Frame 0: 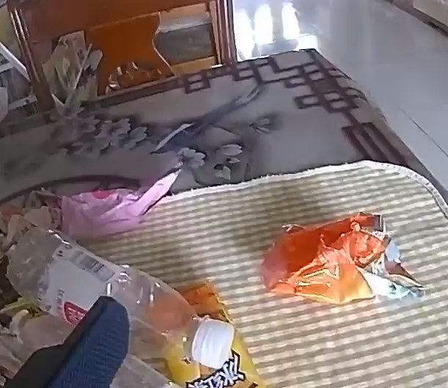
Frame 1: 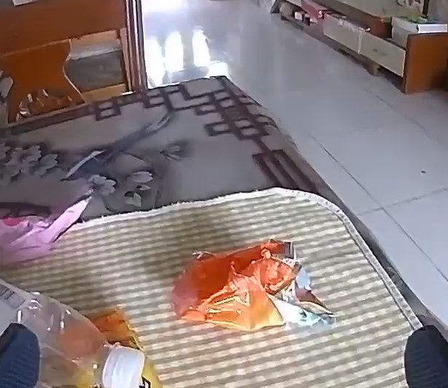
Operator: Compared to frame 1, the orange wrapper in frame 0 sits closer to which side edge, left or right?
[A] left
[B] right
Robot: B
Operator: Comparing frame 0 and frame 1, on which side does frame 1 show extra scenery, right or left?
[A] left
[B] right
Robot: B
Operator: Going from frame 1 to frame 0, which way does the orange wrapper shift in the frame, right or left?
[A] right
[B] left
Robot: A
